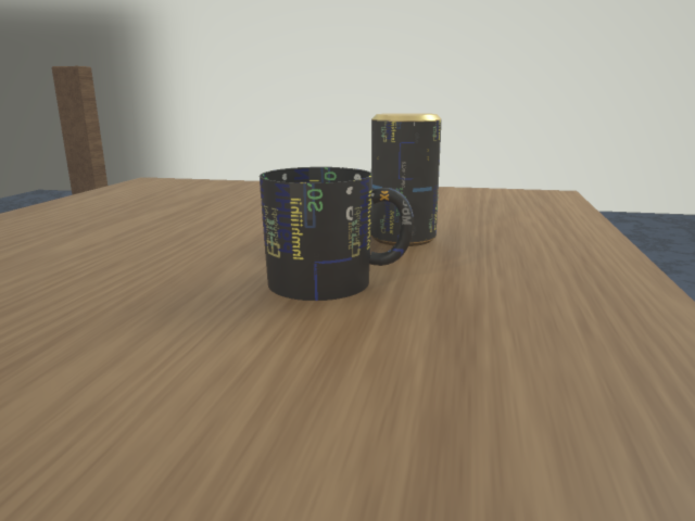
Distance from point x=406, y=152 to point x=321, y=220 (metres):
0.158
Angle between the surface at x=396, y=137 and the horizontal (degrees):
90
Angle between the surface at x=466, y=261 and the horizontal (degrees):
0
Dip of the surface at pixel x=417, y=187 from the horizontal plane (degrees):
90
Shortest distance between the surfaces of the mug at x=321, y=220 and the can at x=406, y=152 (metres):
0.077
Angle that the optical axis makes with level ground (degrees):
17
